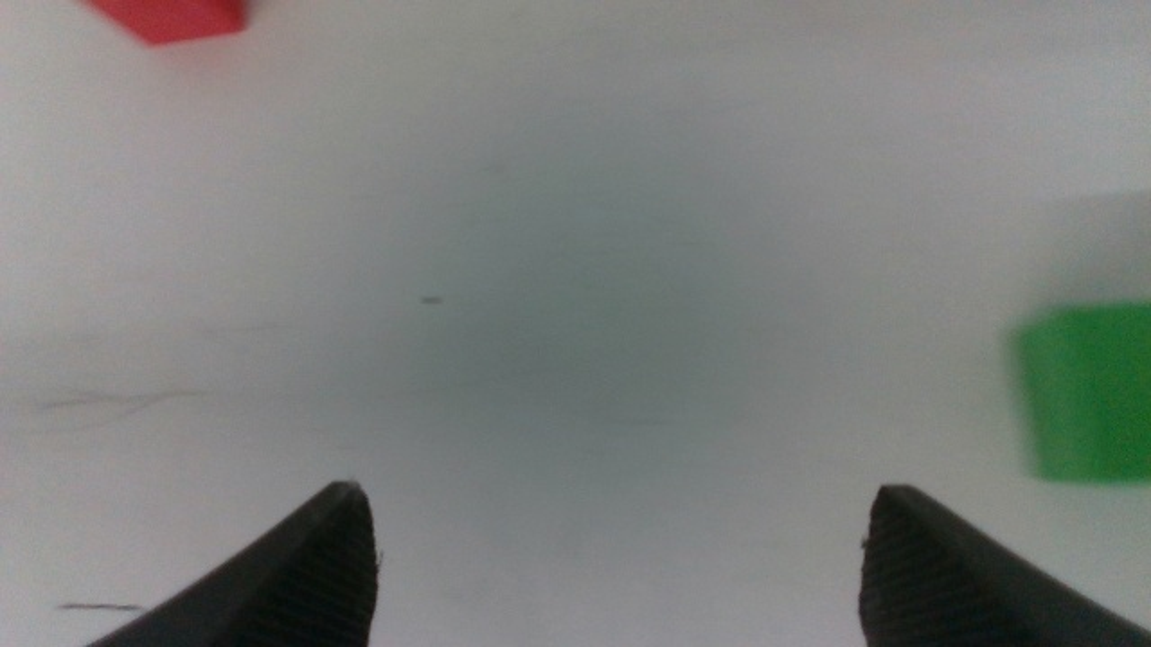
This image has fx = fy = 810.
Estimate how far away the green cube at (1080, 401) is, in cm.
23.4
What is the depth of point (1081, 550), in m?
0.26
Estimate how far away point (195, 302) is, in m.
0.35
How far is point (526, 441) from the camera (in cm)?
30.6
